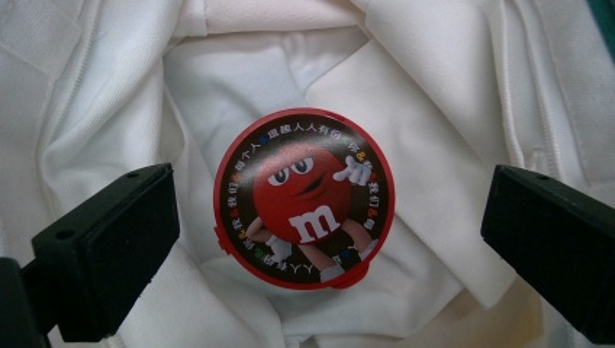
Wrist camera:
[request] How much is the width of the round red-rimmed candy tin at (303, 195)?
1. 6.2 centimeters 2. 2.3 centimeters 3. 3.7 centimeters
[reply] 1. 6.2 centimeters
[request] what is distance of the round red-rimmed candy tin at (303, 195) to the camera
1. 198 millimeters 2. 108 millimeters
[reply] 2. 108 millimeters
